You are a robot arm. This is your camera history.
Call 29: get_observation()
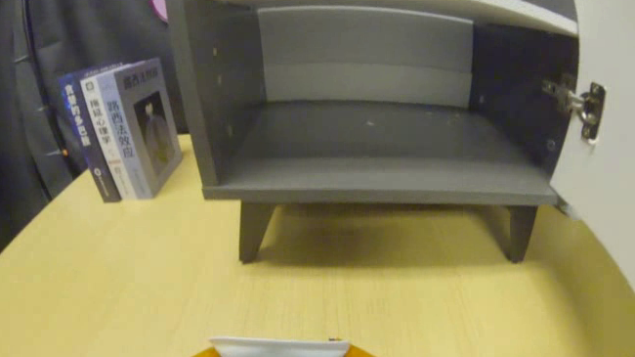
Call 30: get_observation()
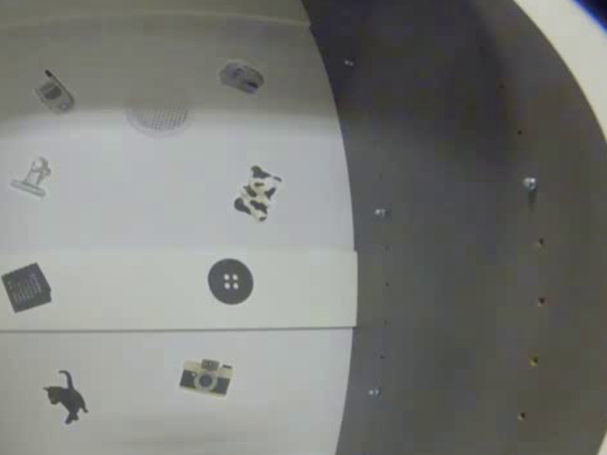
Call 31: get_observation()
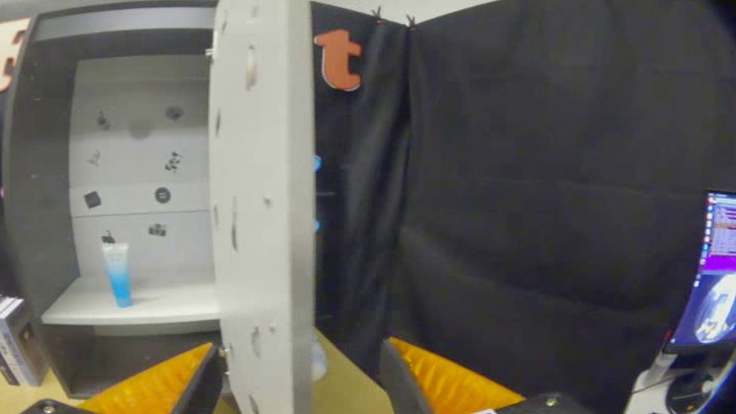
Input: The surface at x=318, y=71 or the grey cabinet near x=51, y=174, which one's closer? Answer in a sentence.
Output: The grey cabinet near x=51, y=174 is nearer.
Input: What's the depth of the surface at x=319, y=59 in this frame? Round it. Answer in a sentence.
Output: The depth is 104 centimeters.
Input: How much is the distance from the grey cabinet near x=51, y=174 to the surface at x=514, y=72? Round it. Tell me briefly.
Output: Just about 130 centimeters.
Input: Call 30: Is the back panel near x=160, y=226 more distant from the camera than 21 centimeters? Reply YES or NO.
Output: YES
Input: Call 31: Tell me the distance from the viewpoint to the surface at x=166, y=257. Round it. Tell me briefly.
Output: Roughly 68 centimeters.
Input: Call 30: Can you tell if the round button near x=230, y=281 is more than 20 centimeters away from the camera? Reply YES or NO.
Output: YES
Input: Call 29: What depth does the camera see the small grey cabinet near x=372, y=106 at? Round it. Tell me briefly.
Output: 50 centimeters from the camera.
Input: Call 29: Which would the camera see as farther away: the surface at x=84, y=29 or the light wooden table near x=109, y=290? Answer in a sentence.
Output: I think the surface at x=84, y=29.
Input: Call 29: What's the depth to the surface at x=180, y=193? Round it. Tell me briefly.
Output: Depth: 51 centimeters.
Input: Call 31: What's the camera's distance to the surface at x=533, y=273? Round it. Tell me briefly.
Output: 93 centimeters or so.
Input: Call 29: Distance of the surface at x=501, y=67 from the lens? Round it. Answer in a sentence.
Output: It's about 38 centimeters away.
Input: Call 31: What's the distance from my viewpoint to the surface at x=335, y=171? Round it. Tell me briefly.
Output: Looks like 114 centimeters.
